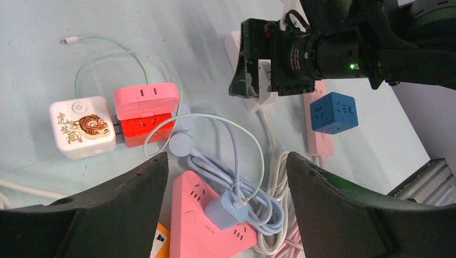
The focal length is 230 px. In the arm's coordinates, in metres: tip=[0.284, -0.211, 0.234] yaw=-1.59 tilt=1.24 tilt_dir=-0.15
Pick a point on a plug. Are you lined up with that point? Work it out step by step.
Plug: pixel (225, 215)
Where the gripper would land if it went straight down: (176, 187)
Offset right in the image ≈ 0.060 m
Offset up in the image ≈ -0.036 m
Image right, in the arm's axes = (cos(yaw), sin(yaw)) = (cos(-1.59), sin(-1.59)) = (-0.019, -1.000)
Image up, in the arm's axes = (-sin(yaw), cos(yaw)) = (1.000, -0.019)
Move = offset right × image right + offset up × image up = 0.060 × (-0.019, -1.000) + (-0.036) × (1.000, -0.019) = (-0.037, -0.059) m
Goal = tip + move = (0.284, -0.211) + (-0.037, -0.059) = (0.247, -0.270) m
Length of the move = √((-0.037)² + (-0.059)²) = 0.070 m
Lined up (within 0.02 m)? 0.070 ≥ 0.02, so no
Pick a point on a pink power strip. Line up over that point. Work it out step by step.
Pink power strip: pixel (200, 241)
Where the gripper would land if it went straight down: (176, 187)
Offset right in the image ≈ 0.032 m
Offset up in the image ≈ -0.067 m
Image right, in the arm's axes = (cos(yaw), sin(yaw)) = (cos(-1.59), sin(-1.59)) = (-0.019, -1.000)
Image up, in the arm's axes = (-sin(yaw), cos(yaw)) = (1.000, -0.019)
Move = offset right × image right + offset up × image up = 0.032 × (-0.019, -1.000) + (-0.067) × (1.000, -0.019) = (-0.068, -0.031) m
Goal = tip + move = (0.284, -0.211) + (-0.068, -0.031) = (0.216, -0.242) m
Length of the move = √((-0.068)² + (-0.031)²) = 0.075 m
Lined up to begin with (within 0.02 m)? 0.075 ≥ 0.02, so no
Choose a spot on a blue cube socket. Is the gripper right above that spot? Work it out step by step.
Blue cube socket: pixel (333, 108)
Where the gripper would land if it went straight down: (176, 187)
Offset right in the image ≈ 0.258 m
Offset up in the image ≈ 0.142 m
Image right, in the arm's axes = (cos(yaw), sin(yaw)) = (cos(-1.59), sin(-1.59)) = (-0.019, -1.000)
Image up, in the arm's axes = (-sin(yaw), cos(yaw)) = (1.000, -0.019)
Move = offset right × image right + offset up × image up = 0.258 × (-0.019, -1.000) + 0.142 × (1.000, -0.019) = (0.137, -0.261) m
Goal = tip + move = (0.284, -0.211) + (0.137, -0.261) = (0.421, -0.472) m
Length of the move = √(0.137² + (-0.261)²) = 0.295 m
Lined up (within 0.02 m)? 0.295 ≥ 0.02, so no
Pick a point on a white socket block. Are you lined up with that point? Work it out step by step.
White socket block: pixel (83, 126)
Where the gripper would land if it went straight down: (176, 187)
Offset right in the image ≈ -0.114 m
Offset up in the image ≈ 0.055 m
Image right, in the arm's axes = (cos(yaw), sin(yaw)) = (cos(-1.59), sin(-1.59)) = (-0.019, -1.000)
Image up, in the arm's axes = (-sin(yaw), cos(yaw)) = (1.000, -0.019)
Move = offset right × image right + offset up × image up = -0.114 × (-0.019, -1.000) + 0.055 × (1.000, -0.019) = (0.057, 0.113) m
Goal = tip + move = (0.284, -0.211) + (0.057, 0.113) = (0.341, -0.098) m
Length of the move = √(0.057² + 0.113²) = 0.127 m
Lined up (within 0.02 m)? 0.127 ≥ 0.02, so no
